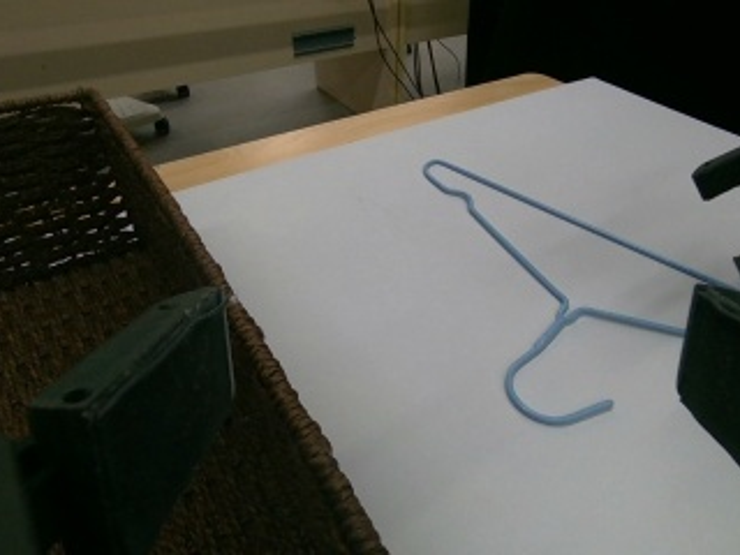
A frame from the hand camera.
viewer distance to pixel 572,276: 14.3 in
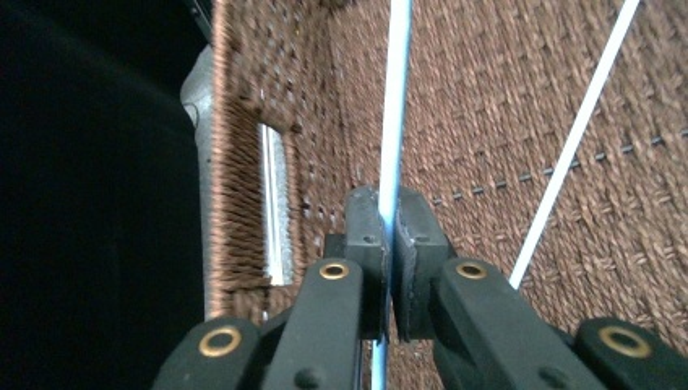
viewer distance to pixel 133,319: 33.3 in
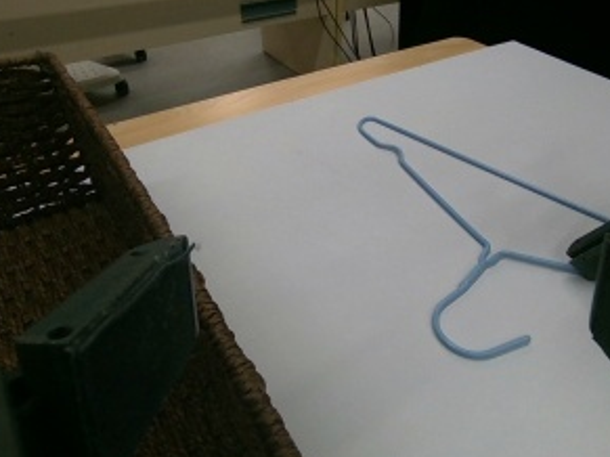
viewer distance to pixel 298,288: 12.3 in
